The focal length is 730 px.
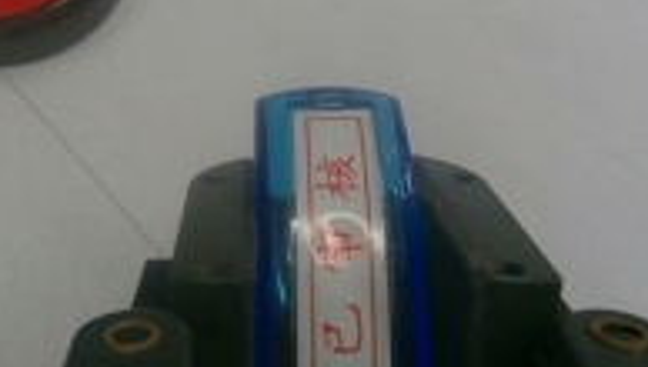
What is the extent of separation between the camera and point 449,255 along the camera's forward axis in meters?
0.08

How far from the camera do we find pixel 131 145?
7.33 inches

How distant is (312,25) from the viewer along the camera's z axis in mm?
210

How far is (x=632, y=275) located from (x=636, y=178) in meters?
0.03

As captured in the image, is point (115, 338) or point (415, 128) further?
point (415, 128)

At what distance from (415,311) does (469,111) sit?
12.2 centimetres

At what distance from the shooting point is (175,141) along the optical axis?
0.19m

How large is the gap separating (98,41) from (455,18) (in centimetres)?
10.3

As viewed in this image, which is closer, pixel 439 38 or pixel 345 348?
pixel 345 348

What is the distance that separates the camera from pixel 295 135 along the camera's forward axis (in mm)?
95

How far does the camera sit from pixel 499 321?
7.6 cm

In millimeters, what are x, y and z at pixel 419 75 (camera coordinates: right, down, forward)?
(26, -30, 206)

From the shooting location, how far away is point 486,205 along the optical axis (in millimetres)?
91

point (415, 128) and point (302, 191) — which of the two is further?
point (415, 128)

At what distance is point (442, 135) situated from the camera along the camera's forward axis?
198 millimetres

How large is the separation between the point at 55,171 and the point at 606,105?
0.15 meters

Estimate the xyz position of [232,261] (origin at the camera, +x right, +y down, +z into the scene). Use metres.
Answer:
(-0.010, 0.008, 0.078)

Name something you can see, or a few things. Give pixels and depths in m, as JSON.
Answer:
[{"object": "blue stamp", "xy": [345, 281], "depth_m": 0.088}]
